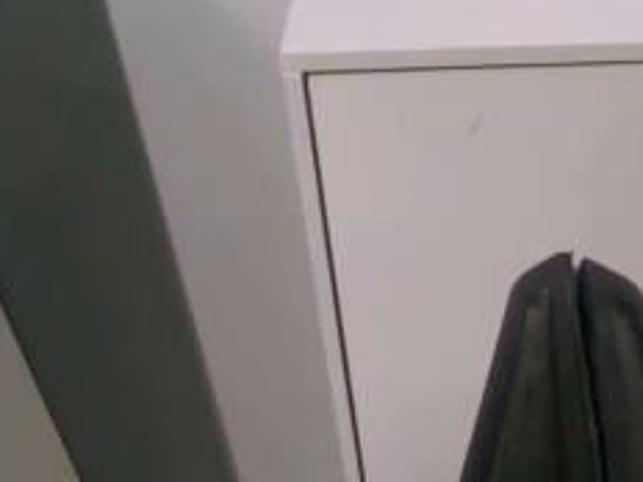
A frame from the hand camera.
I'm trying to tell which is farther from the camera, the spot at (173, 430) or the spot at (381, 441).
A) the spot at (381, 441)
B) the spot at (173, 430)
B
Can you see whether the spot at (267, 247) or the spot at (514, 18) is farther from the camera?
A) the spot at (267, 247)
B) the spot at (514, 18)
A
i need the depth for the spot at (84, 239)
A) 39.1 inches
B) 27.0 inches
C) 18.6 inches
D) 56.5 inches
B
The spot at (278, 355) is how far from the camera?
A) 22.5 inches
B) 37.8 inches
B
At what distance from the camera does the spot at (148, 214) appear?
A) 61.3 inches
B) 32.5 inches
B
